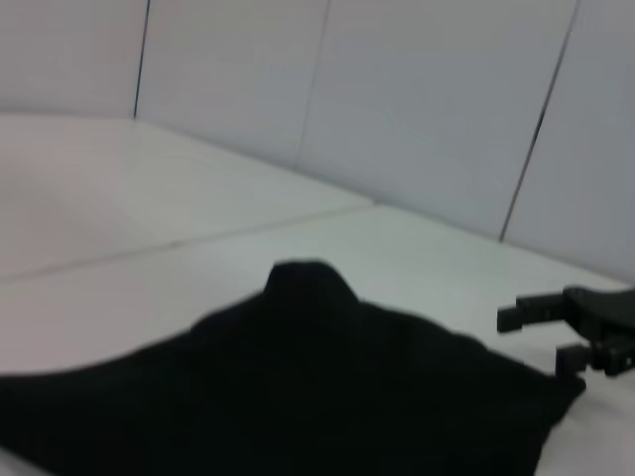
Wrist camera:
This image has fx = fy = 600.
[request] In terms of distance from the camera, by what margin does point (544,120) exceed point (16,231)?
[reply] Around 280 millimetres.
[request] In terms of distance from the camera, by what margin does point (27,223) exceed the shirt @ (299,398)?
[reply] Around 193 millimetres.
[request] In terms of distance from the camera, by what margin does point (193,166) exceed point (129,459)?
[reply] Around 610 millimetres.
